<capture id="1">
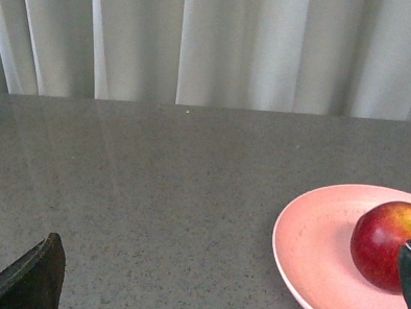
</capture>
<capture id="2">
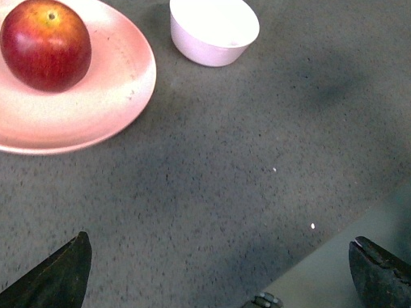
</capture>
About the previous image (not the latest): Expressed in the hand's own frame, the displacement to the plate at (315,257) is one hundred nineteen millimetres right, two hundred twenty-two millimetres down and two hundred thirty-eight millimetres forward.
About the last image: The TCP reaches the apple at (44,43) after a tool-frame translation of one hundred thirty millimetres left, thirty-three millimetres up and two hundred fifteen millimetres forward.
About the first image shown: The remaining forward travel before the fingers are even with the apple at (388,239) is one hundred ninety-seven millimetres.
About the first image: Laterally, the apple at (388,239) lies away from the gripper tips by one hundred sixty-two millimetres right.
